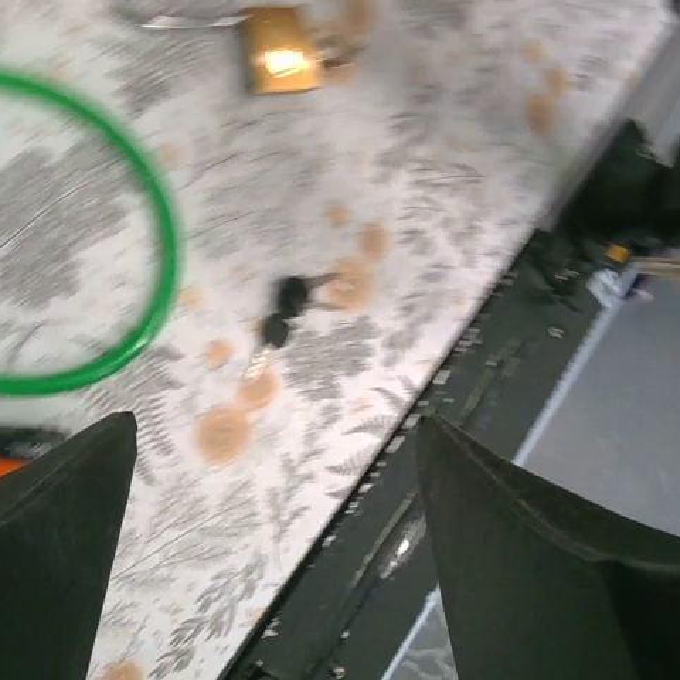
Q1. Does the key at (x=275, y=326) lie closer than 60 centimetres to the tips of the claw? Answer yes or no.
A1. yes

